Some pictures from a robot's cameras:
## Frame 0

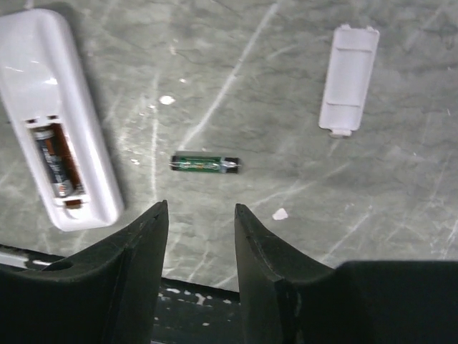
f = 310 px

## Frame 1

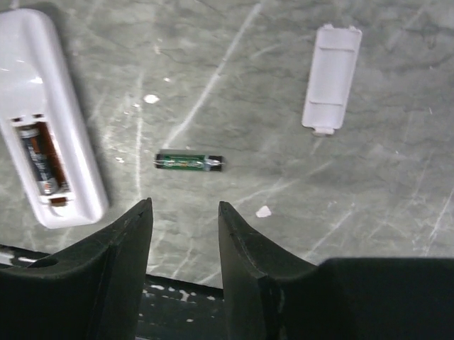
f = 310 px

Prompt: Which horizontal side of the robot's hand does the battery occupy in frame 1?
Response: left

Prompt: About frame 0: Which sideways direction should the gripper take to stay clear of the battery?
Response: right

